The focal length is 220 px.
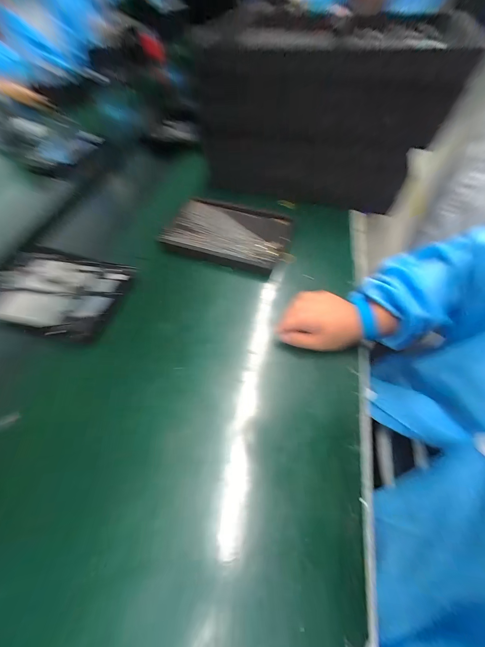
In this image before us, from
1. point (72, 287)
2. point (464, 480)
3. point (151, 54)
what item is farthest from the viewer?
point (151, 54)

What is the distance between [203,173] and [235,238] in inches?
20.63

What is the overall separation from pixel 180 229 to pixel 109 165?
0.677 metres

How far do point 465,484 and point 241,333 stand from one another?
0.450 metres

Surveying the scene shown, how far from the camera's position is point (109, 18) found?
119.4 cm

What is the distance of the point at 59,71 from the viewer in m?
1.011

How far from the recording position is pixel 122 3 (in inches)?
44.36

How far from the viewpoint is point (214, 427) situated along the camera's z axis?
20.76 inches

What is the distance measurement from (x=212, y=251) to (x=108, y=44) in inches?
68.72

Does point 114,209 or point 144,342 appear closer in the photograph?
point 144,342

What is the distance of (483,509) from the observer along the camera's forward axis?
0.155 m

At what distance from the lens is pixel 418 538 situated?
18.8 cm

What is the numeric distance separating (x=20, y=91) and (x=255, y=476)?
1630mm

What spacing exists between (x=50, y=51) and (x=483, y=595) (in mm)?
1891

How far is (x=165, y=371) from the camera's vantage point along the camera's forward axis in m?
0.521

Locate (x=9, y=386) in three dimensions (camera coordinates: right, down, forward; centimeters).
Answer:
(-38.8, 10.5, 36.5)

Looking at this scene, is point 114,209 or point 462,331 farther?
point 114,209

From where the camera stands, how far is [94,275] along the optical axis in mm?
390

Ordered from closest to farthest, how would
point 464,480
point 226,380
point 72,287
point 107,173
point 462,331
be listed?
point 464,480 < point 462,331 < point 72,287 < point 226,380 < point 107,173

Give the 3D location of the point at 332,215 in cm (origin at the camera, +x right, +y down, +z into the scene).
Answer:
(19.9, -23.8, 48.4)

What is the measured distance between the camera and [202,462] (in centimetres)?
47.9

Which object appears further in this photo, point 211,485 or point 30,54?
point 30,54

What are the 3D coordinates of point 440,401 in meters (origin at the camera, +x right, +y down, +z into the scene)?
(0.202, 0.080, 0.224)
